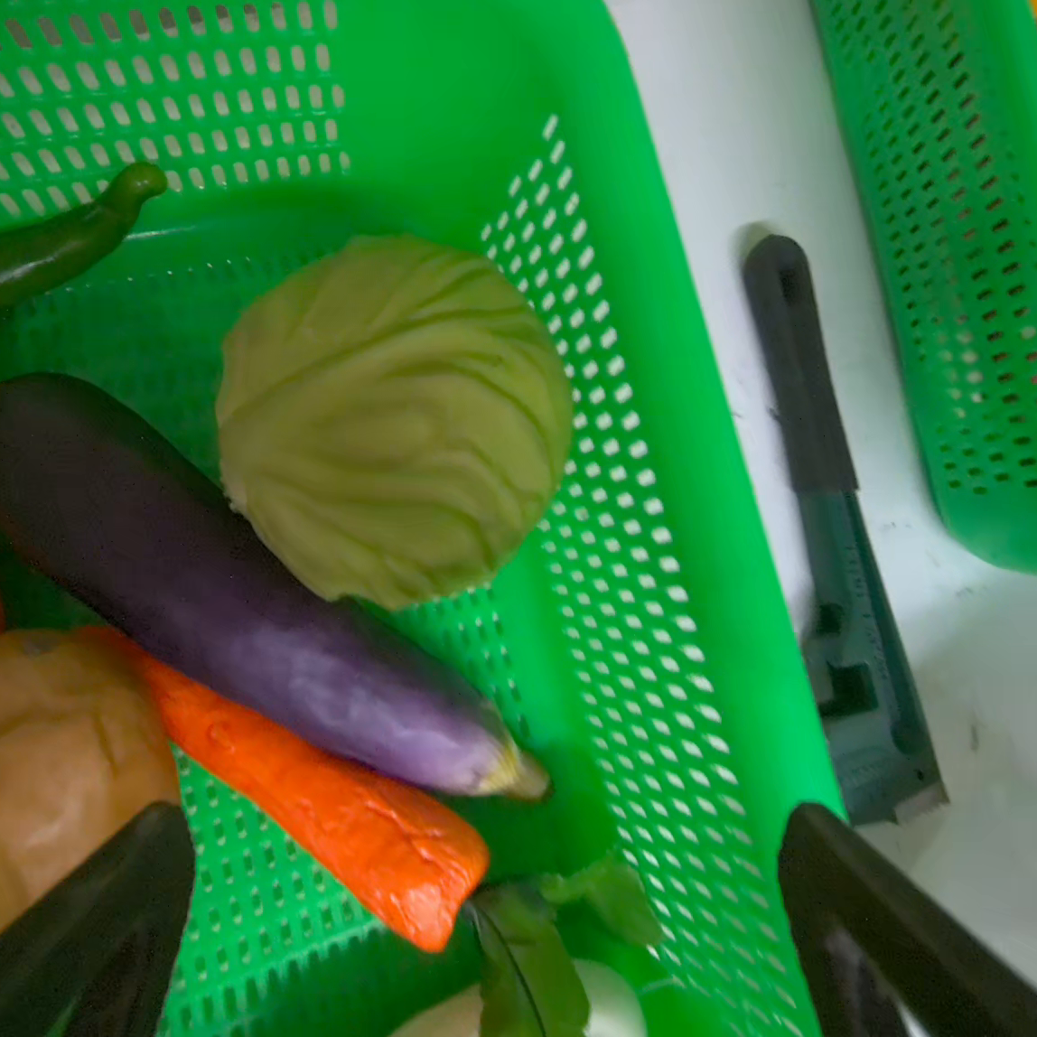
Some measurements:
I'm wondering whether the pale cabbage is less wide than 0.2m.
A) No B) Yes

B)

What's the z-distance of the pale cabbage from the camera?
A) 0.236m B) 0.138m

B)

